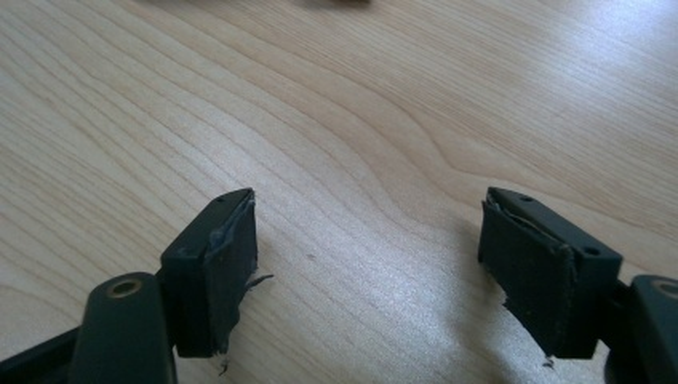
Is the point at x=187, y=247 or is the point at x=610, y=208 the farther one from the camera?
point at x=610, y=208
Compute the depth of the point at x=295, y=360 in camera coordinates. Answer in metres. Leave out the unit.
0.095
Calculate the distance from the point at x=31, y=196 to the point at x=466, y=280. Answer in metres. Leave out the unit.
0.146
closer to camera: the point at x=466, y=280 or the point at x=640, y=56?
point at x=466, y=280
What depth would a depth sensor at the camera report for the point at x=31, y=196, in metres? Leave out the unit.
0.117
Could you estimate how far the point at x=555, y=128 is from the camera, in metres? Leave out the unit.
0.128
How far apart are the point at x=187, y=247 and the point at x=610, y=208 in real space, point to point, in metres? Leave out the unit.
0.127
